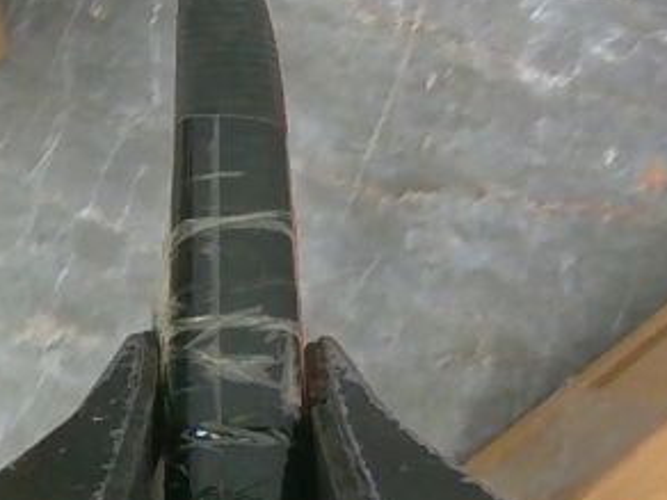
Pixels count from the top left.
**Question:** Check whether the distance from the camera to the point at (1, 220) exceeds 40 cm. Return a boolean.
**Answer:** False

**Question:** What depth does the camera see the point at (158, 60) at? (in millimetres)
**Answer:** 330

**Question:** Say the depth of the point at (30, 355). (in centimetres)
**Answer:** 31.5

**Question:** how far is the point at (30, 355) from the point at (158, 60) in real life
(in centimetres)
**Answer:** 10.7

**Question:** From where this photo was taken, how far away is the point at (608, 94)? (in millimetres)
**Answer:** 371

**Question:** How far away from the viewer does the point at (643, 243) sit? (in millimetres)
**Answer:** 372

